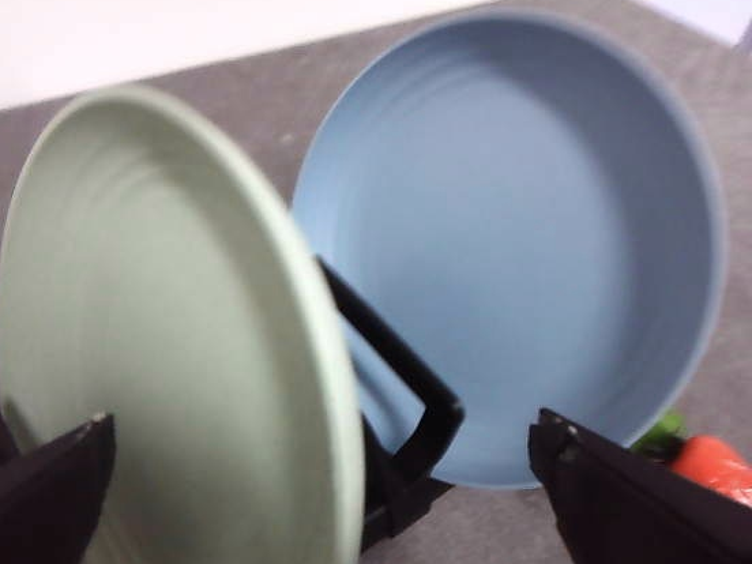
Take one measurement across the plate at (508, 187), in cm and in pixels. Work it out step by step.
Actual span ~ 20.3 cm
Opposite edges: (420, 34), (636, 436)
Apparent span = sqrt((636 - 420)**2 + (436 - 34)**2) = 456 px
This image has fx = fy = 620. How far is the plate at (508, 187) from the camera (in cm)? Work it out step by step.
Depth = focal length * actual span / apparent span = 620 * 20.3 / 456 = 27.6 cm
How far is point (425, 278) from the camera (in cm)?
31.3
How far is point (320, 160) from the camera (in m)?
0.337
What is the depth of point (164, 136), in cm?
17.6
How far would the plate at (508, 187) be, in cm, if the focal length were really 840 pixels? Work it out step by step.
Depth = focal length * actual span / apparent span = 840 * 20.3 / 456 = 37.4 cm
